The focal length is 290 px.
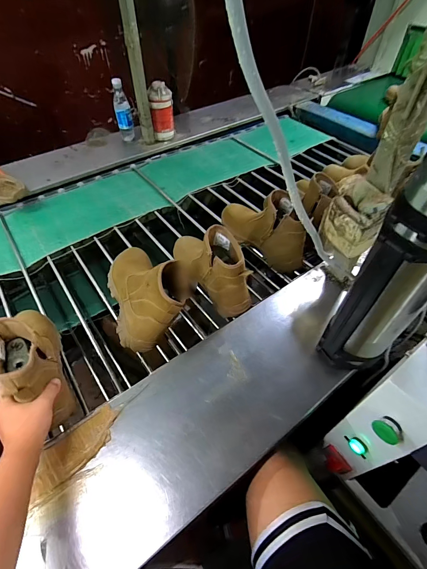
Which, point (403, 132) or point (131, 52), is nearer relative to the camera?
point (403, 132)

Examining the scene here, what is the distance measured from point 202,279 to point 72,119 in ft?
7.037

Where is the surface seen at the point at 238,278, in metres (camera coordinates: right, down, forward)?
(0.052, -0.012, 0.598)

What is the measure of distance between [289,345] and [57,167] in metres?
1.017

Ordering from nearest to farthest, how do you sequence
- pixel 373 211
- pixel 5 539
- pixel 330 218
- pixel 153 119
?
pixel 5 539
pixel 373 211
pixel 330 218
pixel 153 119

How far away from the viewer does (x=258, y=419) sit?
1.703 ft

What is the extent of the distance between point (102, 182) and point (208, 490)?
997mm

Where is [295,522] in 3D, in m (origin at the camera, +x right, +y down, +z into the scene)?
(0.125, 0.363, 0.431)

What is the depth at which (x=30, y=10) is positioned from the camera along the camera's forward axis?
69.45 inches

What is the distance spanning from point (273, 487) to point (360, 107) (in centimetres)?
168.2

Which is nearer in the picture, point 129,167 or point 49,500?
point 49,500

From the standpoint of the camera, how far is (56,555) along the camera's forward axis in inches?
16.05

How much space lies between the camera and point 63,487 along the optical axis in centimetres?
45.5

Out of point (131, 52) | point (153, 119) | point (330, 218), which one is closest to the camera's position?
point (330, 218)

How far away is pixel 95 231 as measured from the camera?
905 mm

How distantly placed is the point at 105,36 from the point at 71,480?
249.1cm

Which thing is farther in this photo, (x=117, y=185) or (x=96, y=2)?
(x=96, y=2)

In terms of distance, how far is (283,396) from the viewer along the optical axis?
0.547 m

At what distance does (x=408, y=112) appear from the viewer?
453mm

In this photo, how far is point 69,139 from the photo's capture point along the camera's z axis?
2.224 meters

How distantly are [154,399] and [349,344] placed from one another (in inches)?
14.61

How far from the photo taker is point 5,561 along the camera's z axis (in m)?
0.303

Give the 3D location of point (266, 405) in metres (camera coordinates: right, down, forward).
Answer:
(0.098, 0.227, 0.536)
